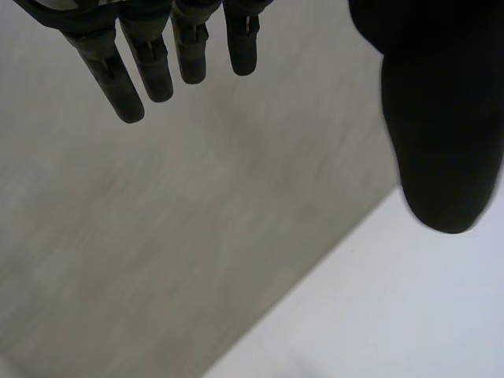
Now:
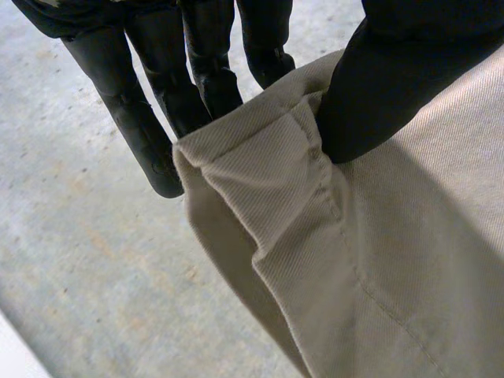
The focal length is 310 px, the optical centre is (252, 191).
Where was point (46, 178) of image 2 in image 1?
out of view
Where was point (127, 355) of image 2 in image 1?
[22, 259]
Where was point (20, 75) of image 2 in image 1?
out of view
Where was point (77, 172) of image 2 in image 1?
out of view
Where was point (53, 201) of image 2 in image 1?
out of view
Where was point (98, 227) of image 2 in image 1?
out of view
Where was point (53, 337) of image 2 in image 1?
out of view
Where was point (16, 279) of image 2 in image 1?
out of view
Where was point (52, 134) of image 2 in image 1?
out of view
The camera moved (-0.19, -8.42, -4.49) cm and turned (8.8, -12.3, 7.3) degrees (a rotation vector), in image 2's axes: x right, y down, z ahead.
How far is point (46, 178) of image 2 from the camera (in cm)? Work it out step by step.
In image 1: out of view, so can't triangulate
Depth ≈ 67.5 cm
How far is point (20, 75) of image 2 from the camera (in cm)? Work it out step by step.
In image 1: out of view, so can't triangulate
Depth ≈ 72.5 cm
